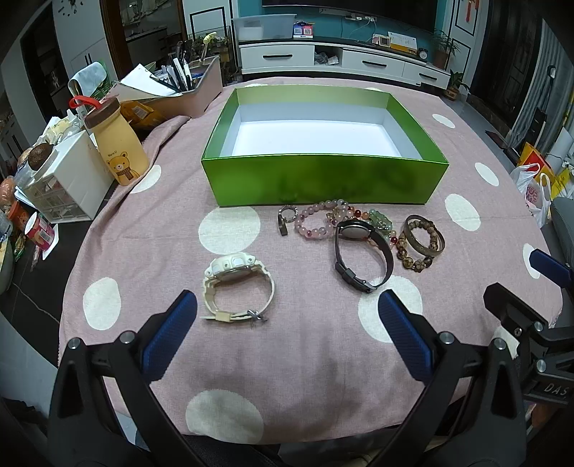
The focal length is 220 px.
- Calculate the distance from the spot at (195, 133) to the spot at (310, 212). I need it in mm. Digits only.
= 277
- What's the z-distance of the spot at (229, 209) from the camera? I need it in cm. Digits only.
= 26
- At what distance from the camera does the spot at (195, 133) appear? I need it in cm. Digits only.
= 36
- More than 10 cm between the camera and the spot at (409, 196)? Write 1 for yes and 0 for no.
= 1
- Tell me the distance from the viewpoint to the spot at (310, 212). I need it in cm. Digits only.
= 25
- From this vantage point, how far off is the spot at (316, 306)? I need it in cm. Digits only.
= 19
